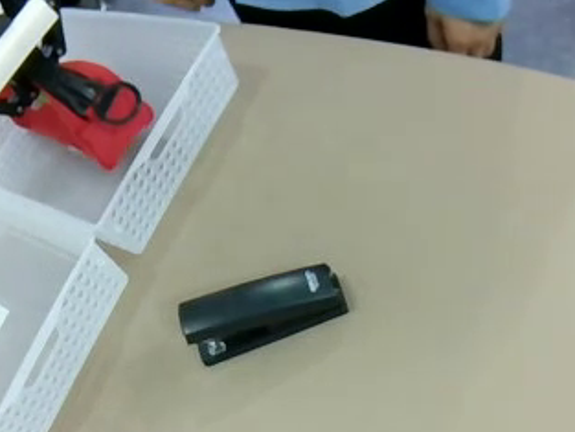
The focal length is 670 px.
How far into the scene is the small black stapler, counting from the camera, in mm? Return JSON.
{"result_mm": 464}

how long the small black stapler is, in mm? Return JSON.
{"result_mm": 113}

